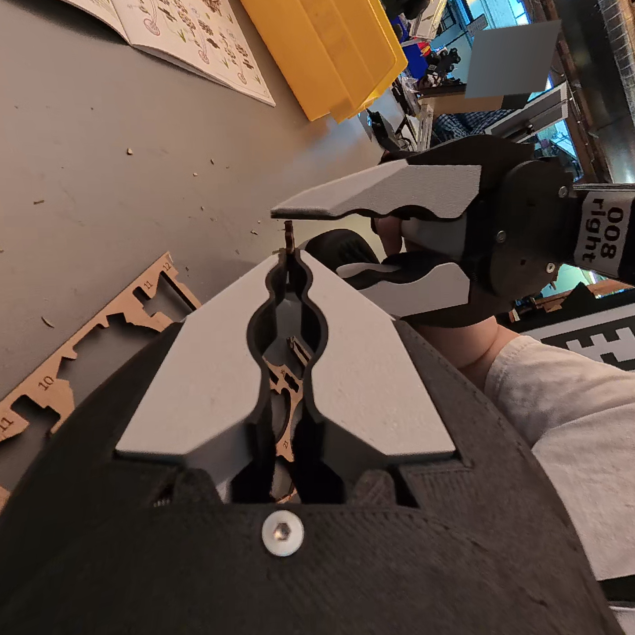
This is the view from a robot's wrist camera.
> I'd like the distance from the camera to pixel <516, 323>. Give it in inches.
30.2 in
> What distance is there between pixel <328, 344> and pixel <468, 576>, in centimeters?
5.0 cm
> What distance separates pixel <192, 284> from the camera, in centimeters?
16.2 cm
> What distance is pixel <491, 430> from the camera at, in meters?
0.073 m
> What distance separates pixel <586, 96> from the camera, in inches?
194.2 in
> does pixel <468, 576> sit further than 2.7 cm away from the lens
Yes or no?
yes
